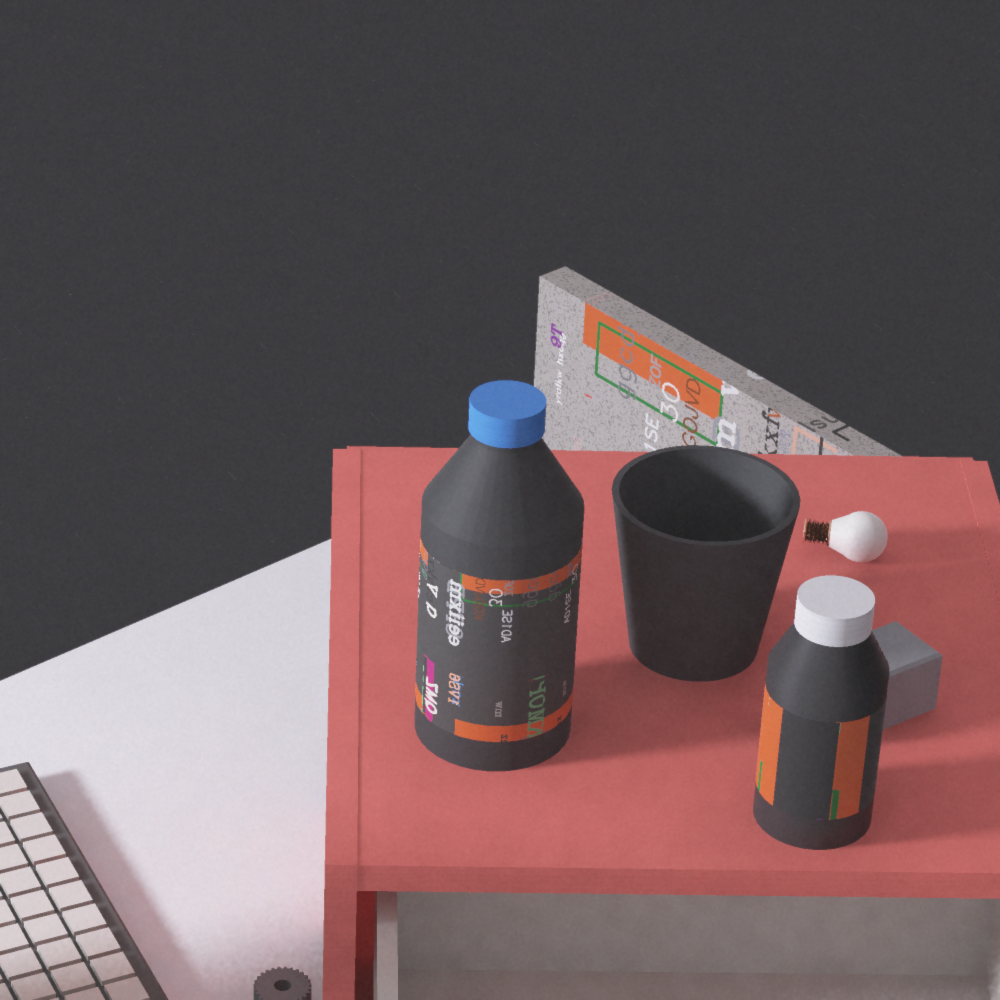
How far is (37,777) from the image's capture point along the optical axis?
1690 mm

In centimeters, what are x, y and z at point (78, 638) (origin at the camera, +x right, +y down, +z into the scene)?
(-37.9, 12.5, 306.5)

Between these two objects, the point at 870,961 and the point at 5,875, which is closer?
the point at 870,961

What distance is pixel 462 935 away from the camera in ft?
4.637

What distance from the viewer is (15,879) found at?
1615 mm

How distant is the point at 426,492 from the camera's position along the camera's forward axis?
4.430 ft

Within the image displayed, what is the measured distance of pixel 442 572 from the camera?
1342 millimetres

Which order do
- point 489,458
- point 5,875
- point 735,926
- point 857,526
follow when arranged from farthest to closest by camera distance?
point 5,875 > point 857,526 > point 735,926 > point 489,458

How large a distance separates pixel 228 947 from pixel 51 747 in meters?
0.183

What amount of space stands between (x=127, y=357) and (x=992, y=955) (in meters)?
2.184

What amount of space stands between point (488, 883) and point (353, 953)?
2.49 inches

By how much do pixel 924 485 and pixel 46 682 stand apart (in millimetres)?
488

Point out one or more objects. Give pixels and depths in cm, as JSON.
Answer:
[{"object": "bulb", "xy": [850, 535], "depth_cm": 151.2}]

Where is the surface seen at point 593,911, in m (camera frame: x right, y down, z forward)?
(0.039, 0.170, 1.409)

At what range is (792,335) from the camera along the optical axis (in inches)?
141.36

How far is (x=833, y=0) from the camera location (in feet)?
14.216

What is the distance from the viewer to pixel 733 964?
56.15 inches

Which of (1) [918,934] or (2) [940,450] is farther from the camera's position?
(2) [940,450]
